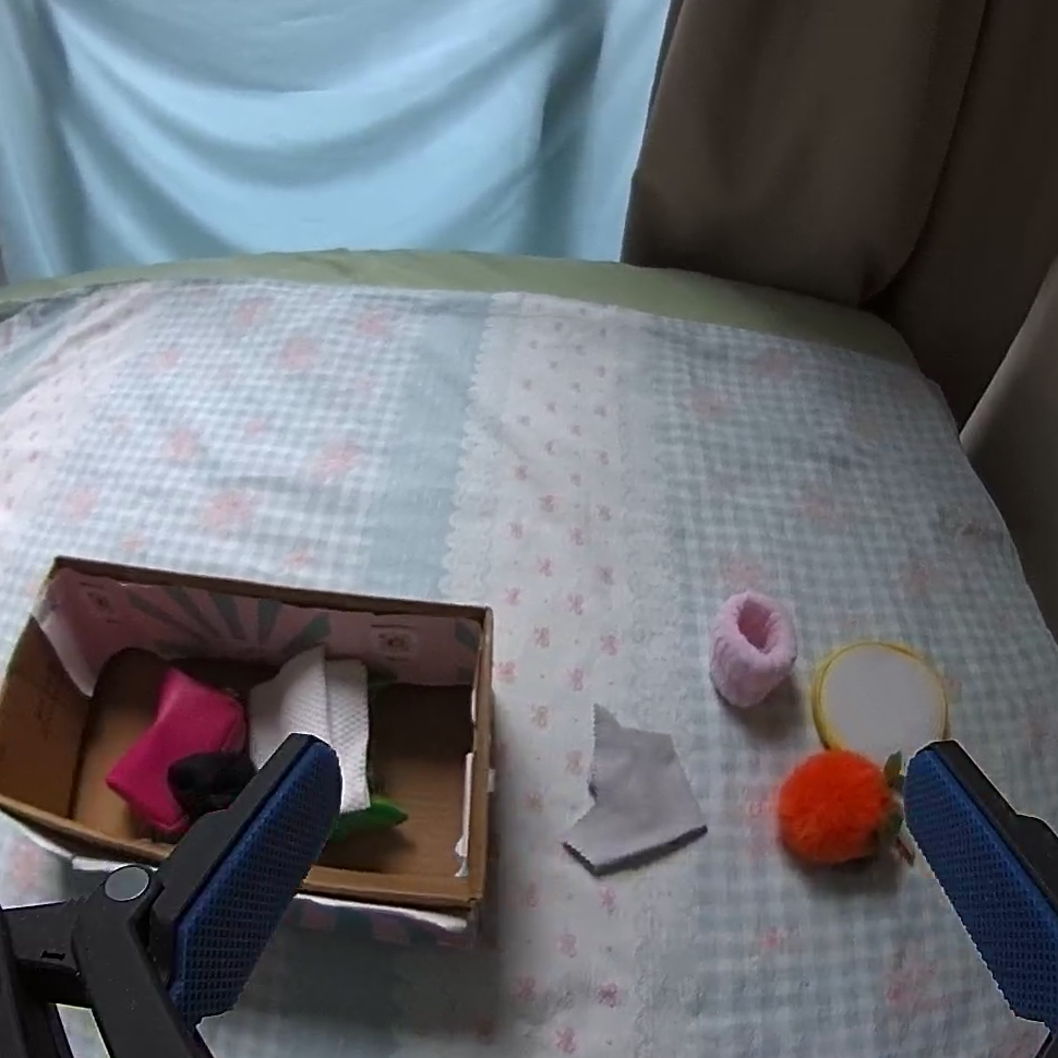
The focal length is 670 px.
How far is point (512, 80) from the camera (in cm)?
78.2
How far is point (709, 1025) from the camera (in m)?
0.326
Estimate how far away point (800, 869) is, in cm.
39.4
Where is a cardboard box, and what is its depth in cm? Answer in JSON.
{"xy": [429, 758], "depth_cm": 40.5}
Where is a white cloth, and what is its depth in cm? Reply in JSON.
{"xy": [320, 704], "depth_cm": 36.2}
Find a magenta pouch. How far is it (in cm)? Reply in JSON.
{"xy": [178, 742], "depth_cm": 33.1}
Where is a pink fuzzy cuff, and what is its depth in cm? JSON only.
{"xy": [750, 660], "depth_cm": 43.2}
